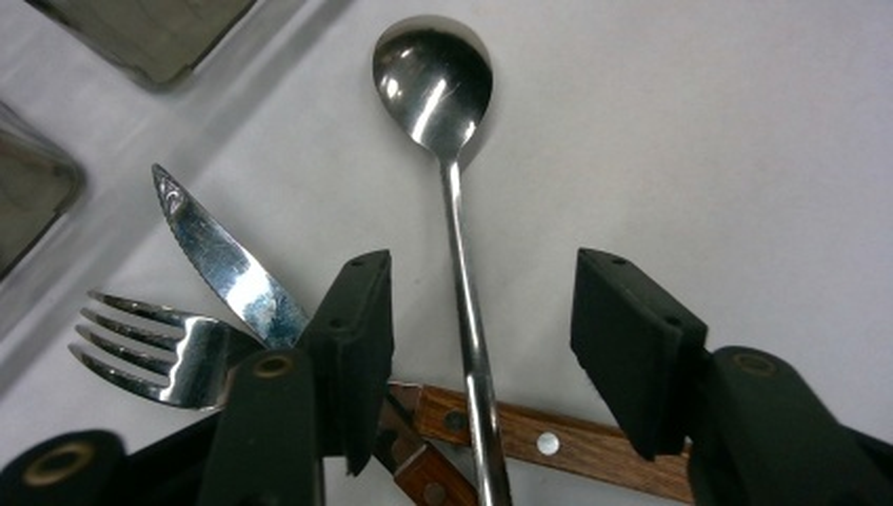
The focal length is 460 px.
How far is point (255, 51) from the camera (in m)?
0.148
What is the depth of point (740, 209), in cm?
14.7
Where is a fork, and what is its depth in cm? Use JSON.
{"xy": [159, 348], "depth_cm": 12.1}
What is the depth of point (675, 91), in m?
0.151
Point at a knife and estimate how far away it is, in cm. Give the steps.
Pixel: (226, 262)
Edge pixels: (203, 274), (237, 242)
Apparent size = sqrt((237 - 203)^2 + (274 - 242)^2) = 47 px
Real size ≈ 1.3 cm
Distance = focal length * real size / apparent size = 460 * 1.3 / 47 = 12.7 cm
